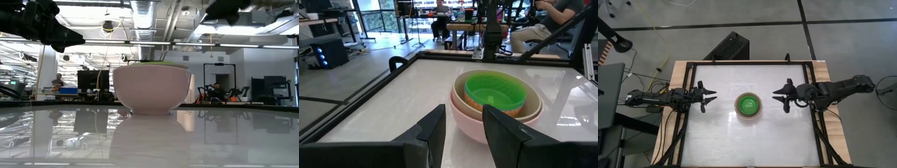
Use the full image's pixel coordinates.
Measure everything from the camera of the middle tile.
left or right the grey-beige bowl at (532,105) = right
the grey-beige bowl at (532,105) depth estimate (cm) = 28.6
